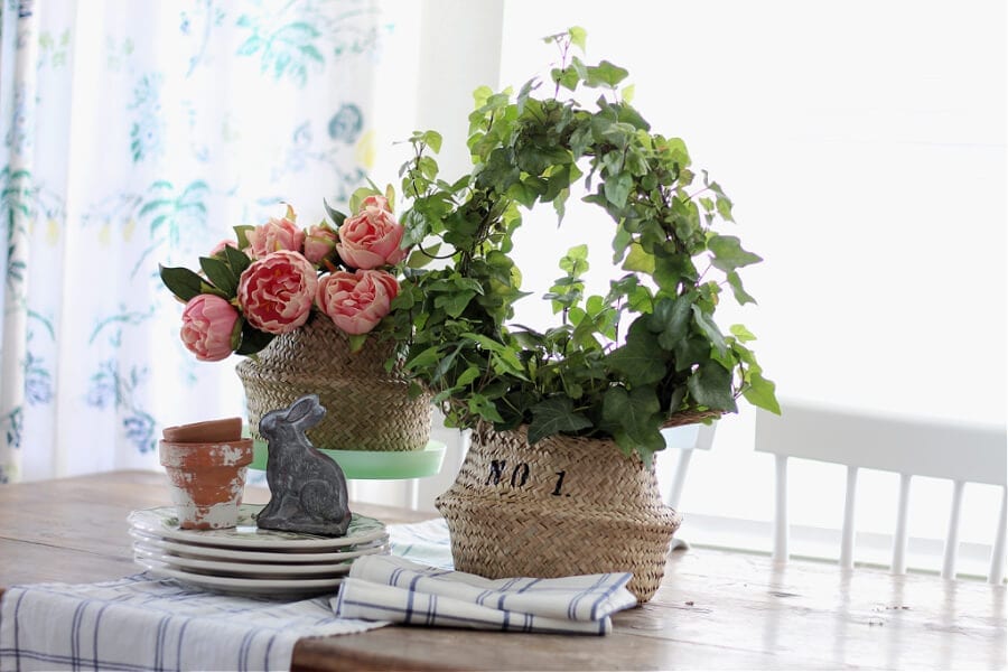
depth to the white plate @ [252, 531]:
167.7cm
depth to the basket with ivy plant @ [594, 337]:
167.9cm
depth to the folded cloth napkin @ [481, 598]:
157.7cm
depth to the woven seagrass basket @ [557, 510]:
165.4cm
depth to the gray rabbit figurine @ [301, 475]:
167.6cm
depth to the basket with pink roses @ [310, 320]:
181.4cm
